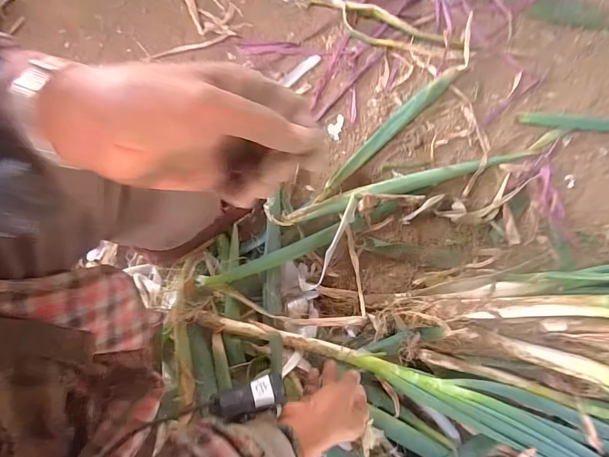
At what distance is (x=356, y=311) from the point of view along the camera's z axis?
601 mm

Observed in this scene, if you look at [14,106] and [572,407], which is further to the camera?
[572,407]

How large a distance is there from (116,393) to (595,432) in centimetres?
70.2

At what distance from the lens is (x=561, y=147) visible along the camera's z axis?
2.184 ft

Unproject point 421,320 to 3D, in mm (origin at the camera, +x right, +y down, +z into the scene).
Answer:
(192, 152, 598)

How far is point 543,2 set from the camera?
716 mm

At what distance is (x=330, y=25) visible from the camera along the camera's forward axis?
71.2cm

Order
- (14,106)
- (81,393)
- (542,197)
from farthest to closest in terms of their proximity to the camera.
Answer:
1. (542,197)
2. (81,393)
3. (14,106)

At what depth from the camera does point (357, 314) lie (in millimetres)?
598

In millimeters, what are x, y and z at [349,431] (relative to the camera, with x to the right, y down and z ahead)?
(47, 213, 382)

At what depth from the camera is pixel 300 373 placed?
53.2 centimetres

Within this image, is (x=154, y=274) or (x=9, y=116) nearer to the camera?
(x=9, y=116)

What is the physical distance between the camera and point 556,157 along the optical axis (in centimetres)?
66.1

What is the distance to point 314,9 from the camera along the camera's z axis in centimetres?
72.2

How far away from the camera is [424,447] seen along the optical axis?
0.55 meters

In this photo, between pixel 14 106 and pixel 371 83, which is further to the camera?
pixel 371 83

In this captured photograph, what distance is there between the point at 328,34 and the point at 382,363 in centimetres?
60.9

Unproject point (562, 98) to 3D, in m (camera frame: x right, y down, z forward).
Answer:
(0.489, -0.247, 0.689)

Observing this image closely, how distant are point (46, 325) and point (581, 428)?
74.6cm

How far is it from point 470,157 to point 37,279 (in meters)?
0.66

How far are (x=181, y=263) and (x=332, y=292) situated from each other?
25.5 cm

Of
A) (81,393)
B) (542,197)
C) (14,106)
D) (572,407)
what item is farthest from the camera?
(542,197)

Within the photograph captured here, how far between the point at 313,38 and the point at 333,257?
1.421 ft
